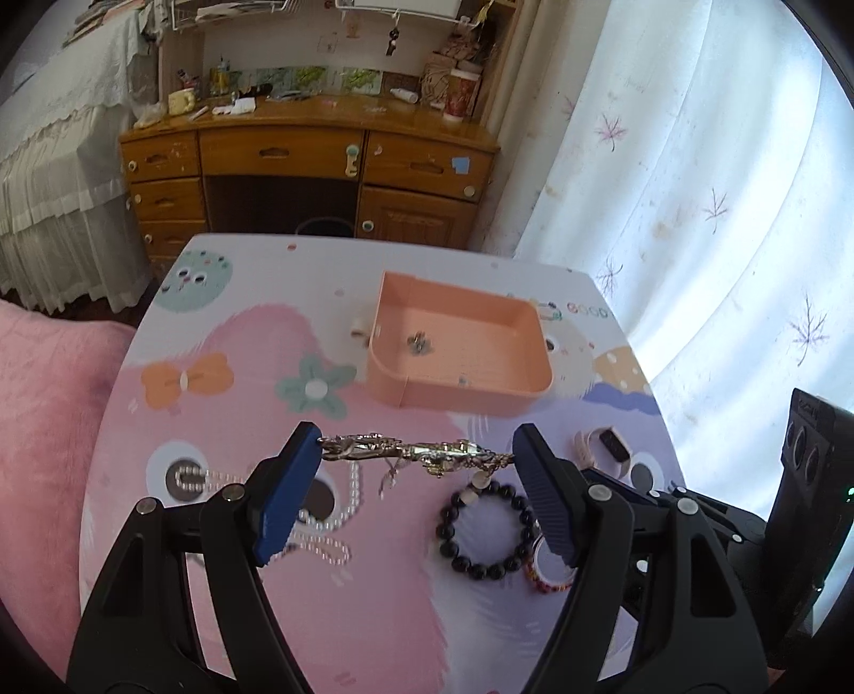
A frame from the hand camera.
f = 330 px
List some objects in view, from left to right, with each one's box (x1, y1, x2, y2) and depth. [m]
1. wooden desk: [120, 96, 497, 276], 0.815 m
2. white pearl necklace: [174, 465, 245, 493], 0.215 m
3. pink plastic tray: [367, 272, 553, 416], 0.356 m
4. red paper cup: [443, 69, 480, 122], 0.768 m

